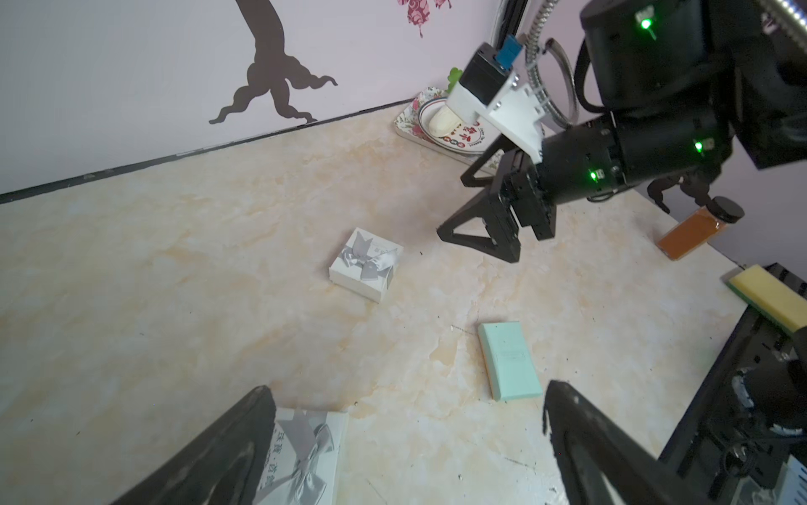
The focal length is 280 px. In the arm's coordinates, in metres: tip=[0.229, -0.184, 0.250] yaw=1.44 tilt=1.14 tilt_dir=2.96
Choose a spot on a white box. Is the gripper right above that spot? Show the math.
White box: at (365, 264)
Where the gripper would land: (381, 454)
Error right in the image ~ -0.031 m
Error up in the image ~ 0.191 m
Image right, in the arm's axes = (cos(yaw), sin(yaw)) = (cos(1.44), sin(1.44)) = (0.130, 0.991)
Image up, in the arm's axes = (-sin(yaw), cos(yaw)) = (-0.991, 0.130)
Move = error right * image right + error up * image up = -0.031 * (0.130, 0.991) + 0.191 * (-0.991, 0.130) = (-0.193, -0.006) m
Target = tip + move = (0.229, -0.184) + (-0.193, -0.006) = (0.036, -0.190) m
Distance to move = sqrt((-0.193)**2 + (-0.006)**2) = 0.193 m
Lined up (within 0.02 m)? 0.193 >= 0.02, so no
